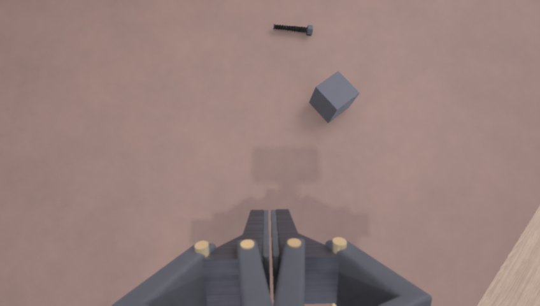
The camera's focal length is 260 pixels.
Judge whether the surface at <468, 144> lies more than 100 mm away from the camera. Yes
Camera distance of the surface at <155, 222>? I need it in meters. 0.209
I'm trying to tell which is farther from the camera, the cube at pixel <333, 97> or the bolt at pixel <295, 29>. bolt
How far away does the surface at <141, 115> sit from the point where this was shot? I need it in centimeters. 23.6
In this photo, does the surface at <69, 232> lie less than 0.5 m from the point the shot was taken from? Yes
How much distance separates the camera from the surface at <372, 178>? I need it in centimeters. 23.3
